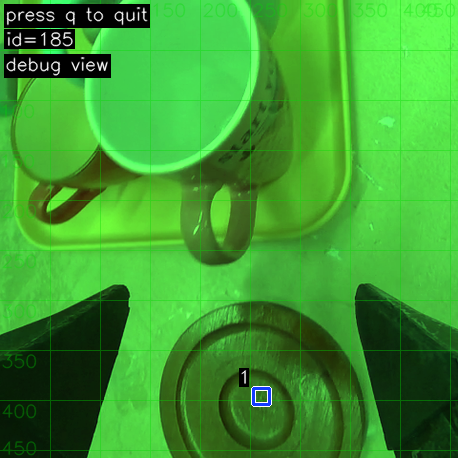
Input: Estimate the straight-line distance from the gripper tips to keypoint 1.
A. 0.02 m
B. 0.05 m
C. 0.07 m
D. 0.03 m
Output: C. 0.07 m
